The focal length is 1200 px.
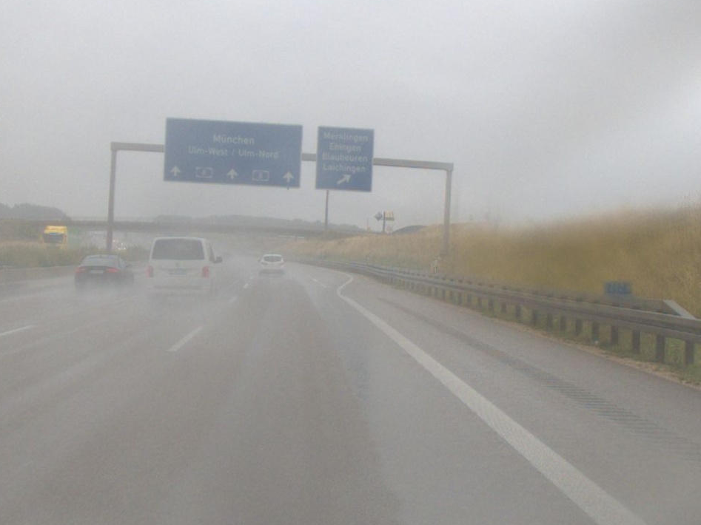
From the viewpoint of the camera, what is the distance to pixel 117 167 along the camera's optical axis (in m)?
78.8

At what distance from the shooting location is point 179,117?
79202 millimetres

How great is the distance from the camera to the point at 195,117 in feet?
260

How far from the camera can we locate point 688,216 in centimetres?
3850

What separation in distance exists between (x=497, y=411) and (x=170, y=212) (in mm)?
68983

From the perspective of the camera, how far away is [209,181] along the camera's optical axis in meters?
79.5

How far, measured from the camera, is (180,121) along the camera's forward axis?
7921 centimetres

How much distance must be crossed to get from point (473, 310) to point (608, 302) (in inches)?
389

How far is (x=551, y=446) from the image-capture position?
32.5 feet

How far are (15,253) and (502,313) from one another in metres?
24.5

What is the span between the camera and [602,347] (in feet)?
68.8

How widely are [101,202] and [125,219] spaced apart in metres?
1.85

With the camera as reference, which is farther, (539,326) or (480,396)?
(539,326)

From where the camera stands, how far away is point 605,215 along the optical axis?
82.7 ft

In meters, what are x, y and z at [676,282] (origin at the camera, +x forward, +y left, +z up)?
(30.26, -8.22, -0.47)

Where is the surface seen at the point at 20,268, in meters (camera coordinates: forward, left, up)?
(47.30, 13.13, -0.23)

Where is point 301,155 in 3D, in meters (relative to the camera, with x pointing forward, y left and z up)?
(79.85, 3.29, 6.85)

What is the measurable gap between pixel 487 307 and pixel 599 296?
11.8 meters

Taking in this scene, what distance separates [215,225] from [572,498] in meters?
72.9
